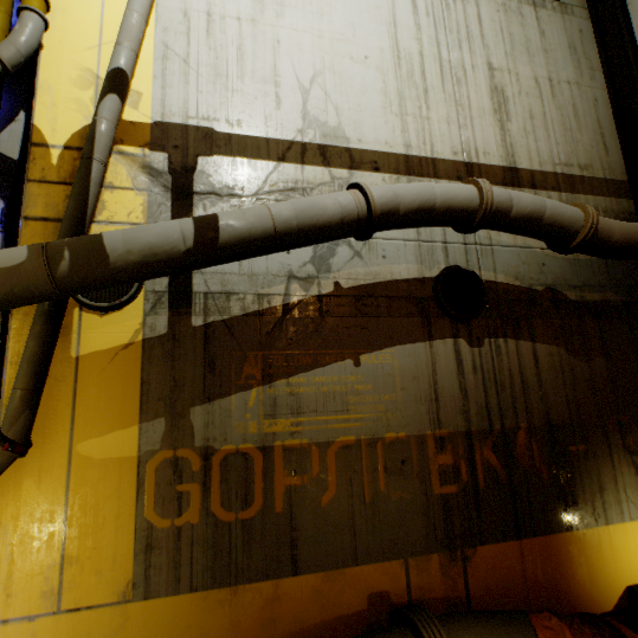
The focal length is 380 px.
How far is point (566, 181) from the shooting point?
6675 millimetres

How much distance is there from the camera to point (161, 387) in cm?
417

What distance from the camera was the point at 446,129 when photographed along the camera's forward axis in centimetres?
614

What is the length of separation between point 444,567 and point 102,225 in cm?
581

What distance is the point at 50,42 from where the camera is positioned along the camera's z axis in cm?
455

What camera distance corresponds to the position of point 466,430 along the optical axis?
5.19m

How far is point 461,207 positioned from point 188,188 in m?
3.30

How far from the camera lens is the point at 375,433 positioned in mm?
4808

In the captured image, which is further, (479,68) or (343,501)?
(479,68)

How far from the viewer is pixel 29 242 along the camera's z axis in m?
4.05

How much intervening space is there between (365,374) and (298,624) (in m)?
2.83

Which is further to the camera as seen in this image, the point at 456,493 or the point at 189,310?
the point at 456,493

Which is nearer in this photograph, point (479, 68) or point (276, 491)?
point (276, 491)

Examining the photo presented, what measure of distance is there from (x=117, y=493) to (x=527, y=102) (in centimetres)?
852

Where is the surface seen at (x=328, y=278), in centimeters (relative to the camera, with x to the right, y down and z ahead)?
(11, -53, 503)

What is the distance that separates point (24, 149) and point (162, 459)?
4208 mm

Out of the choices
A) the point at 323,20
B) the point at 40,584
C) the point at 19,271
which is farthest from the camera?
the point at 323,20

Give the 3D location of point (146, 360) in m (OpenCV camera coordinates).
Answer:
(-1.96, 0.47, 4.18)

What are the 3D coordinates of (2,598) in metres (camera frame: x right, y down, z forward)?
(-2.98, 2.63, 3.41)

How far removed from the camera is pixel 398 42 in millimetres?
6222

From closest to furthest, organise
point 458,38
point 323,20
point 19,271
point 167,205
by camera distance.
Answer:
point 19,271, point 167,205, point 323,20, point 458,38

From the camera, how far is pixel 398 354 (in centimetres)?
511

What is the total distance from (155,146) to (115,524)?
441 cm
